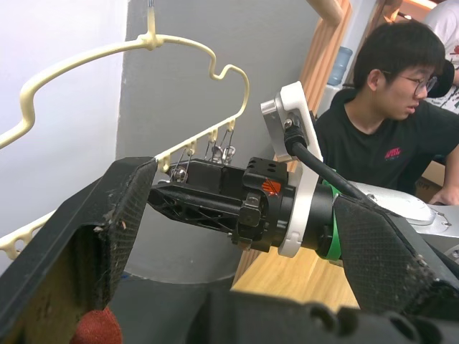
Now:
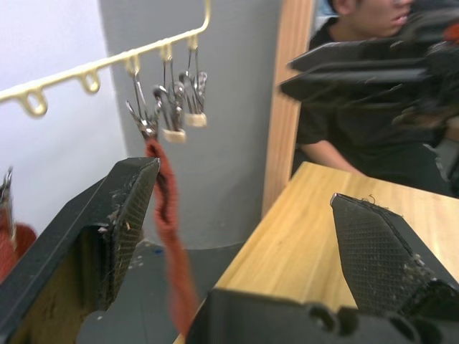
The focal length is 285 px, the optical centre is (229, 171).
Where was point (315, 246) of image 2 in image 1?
hidden
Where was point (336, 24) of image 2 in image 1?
[353, 100]
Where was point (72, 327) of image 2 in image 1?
on the gripper
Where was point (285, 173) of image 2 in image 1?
hidden
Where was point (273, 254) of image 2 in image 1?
hidden
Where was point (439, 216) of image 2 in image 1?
hidden
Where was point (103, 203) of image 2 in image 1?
on the gripper
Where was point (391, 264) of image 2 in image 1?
on the gripper
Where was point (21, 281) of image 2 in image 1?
on the gripper
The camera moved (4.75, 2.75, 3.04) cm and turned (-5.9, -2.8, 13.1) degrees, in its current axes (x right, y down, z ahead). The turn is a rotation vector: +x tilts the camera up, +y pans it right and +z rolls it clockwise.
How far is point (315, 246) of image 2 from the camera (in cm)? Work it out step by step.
In image 1: hidden, so can't triangulate
Depth by eye ≈ 38.5 cm
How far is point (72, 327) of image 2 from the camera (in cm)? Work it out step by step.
In image 1: it moves with the camera, so can't triangulate
Depth by eye ≈ 6.7 cm
